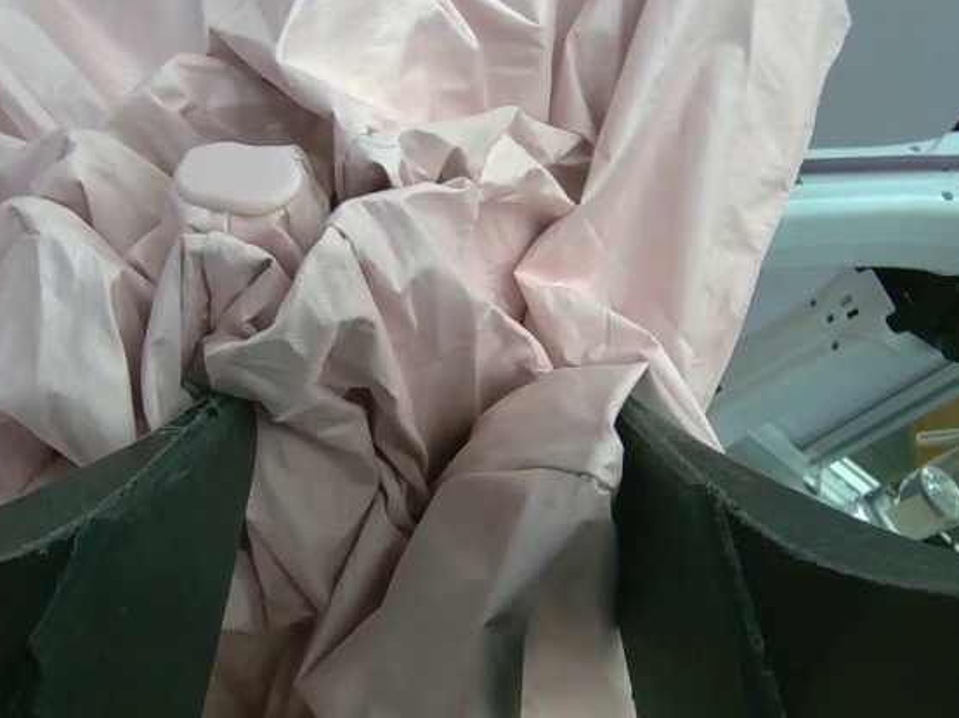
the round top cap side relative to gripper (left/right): left
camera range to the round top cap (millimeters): 139
